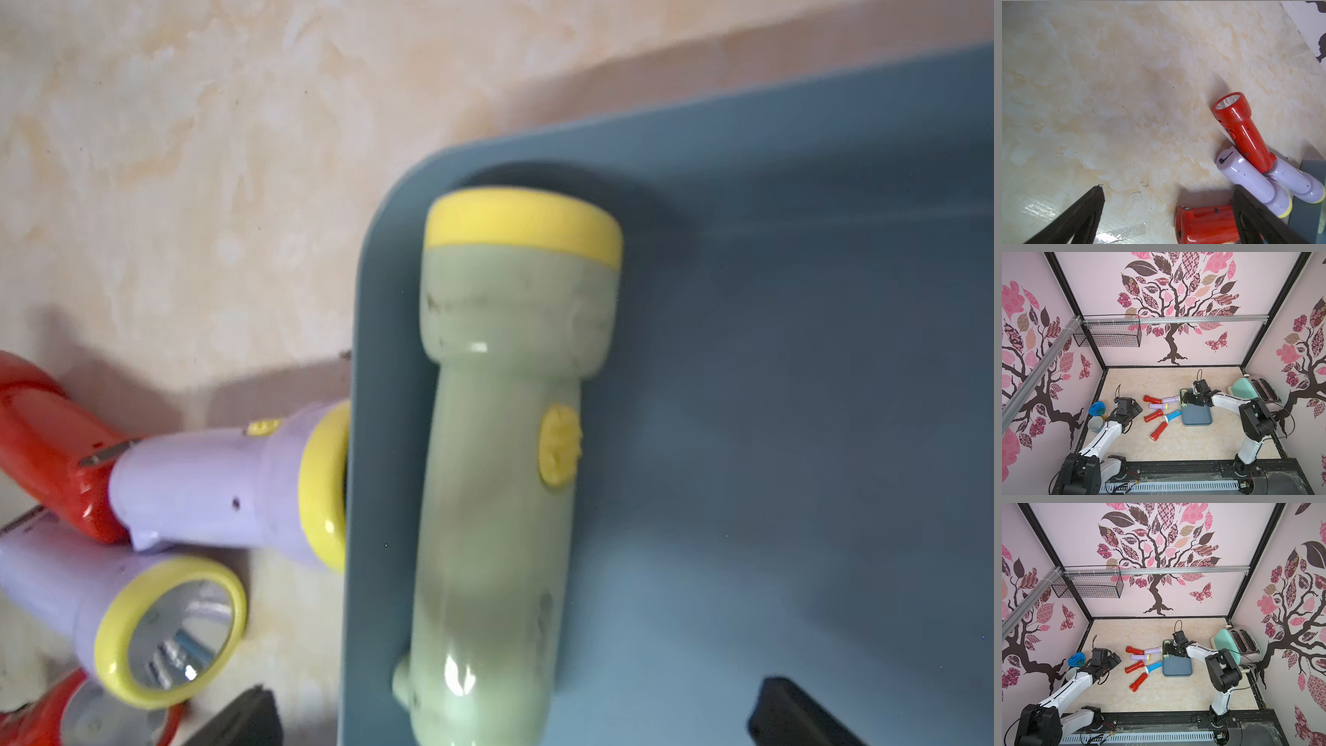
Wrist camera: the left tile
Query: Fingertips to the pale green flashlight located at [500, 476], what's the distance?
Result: 4.4 centimeters.
